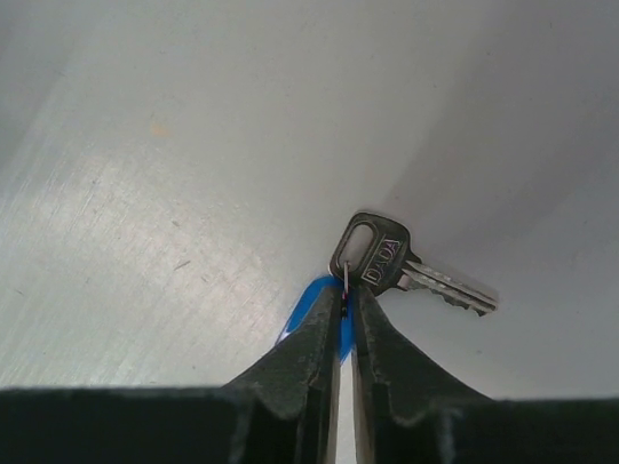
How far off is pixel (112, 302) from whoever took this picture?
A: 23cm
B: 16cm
B

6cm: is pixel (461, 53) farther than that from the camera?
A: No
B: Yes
B

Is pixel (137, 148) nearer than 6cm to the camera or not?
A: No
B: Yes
A

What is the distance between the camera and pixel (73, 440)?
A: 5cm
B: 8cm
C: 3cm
C

